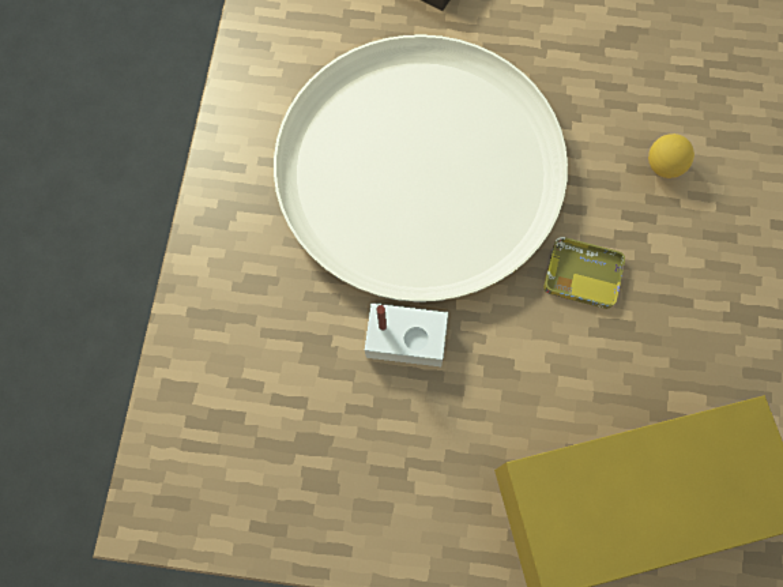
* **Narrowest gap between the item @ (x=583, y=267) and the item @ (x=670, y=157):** 8 cm
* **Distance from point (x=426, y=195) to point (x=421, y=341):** 14 cm
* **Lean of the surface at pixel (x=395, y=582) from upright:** 90 degrees
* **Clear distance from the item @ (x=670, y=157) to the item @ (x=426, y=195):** 8 cm
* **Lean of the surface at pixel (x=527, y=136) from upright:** 89 degrees
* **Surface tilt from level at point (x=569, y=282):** 0 degrees
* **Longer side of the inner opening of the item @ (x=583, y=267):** 6 cm
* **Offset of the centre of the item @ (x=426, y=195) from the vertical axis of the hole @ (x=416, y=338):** 17 cm
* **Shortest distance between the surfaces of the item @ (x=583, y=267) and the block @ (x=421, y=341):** 9 cm
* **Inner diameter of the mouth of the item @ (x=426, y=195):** 26 cm
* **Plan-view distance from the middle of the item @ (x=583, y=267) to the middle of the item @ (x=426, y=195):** 18 cm
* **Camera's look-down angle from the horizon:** 72 degrees
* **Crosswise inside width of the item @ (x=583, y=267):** 5 cm
